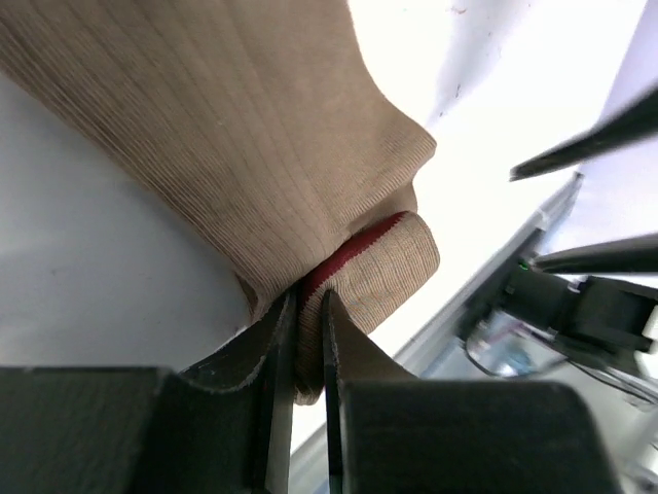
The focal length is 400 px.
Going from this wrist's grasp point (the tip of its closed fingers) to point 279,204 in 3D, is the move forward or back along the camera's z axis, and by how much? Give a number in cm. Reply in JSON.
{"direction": "back", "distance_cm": 2.6}

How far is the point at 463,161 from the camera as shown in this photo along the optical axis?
242 millimetres

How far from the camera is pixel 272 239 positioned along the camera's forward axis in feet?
0.410

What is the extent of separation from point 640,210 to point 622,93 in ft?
0.577

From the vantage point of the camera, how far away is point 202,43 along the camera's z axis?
3.51 inches

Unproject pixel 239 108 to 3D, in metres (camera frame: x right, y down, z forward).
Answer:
(-0.023, -0.036, 0.103)

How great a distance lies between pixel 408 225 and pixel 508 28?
0.140 metres

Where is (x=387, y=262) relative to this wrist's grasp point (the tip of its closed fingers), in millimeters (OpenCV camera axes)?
(29, -13, 4)

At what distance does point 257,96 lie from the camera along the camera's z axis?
106 millimetres

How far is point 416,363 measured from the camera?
0.347 m

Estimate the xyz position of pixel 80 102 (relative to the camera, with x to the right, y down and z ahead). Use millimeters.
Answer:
(-48, -28, 77)

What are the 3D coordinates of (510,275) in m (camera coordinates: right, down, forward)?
(0.204, 0.029, 0.446)

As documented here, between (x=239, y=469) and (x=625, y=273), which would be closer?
(x=239, y=469)

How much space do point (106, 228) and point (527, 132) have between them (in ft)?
1.054

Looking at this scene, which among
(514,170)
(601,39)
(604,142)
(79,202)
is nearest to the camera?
(79,202)

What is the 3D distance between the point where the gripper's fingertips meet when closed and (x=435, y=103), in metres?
0.109

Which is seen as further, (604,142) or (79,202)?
(604,142)

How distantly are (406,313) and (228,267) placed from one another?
17.5 cm

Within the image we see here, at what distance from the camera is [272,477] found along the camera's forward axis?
3.39 inches

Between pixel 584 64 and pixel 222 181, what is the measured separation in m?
0.402

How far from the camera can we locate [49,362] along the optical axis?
97 mm

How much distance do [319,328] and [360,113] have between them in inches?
2.93

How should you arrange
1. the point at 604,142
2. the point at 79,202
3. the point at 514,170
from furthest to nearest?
the point at 514,170
the point at 604,142
the point at 79,202

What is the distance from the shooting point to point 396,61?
0.152 meters

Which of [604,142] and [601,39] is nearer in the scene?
[604,142]

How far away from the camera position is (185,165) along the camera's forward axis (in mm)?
99

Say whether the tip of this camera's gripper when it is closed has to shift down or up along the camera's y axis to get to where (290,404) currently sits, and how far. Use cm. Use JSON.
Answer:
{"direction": "down", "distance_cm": 2.9}
